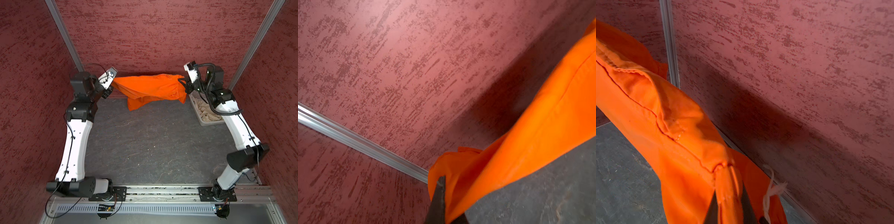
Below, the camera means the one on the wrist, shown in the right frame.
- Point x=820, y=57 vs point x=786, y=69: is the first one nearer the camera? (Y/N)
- Y
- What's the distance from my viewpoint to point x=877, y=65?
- 268 mm
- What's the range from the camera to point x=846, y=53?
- 284 mm
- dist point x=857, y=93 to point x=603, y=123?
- 928 mm
